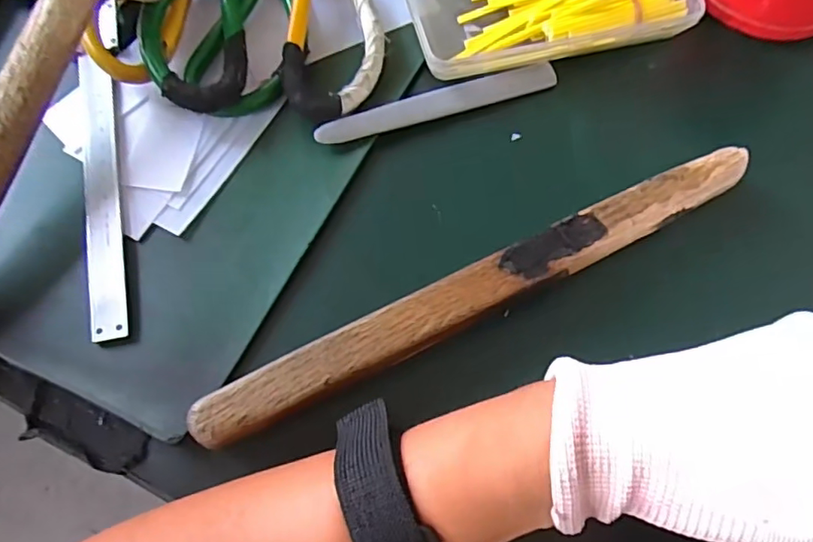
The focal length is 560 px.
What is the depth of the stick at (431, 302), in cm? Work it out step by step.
Edges: (189, 434), (748, 160)
Actual span ≈ 28.2 cm
Span in pixels = √((748 - 189)² + (434 - 160)²) = 623 px
Distance = focal length · actual span / span in pixels = 560 · 28.2 / 623 = 25.3 cm
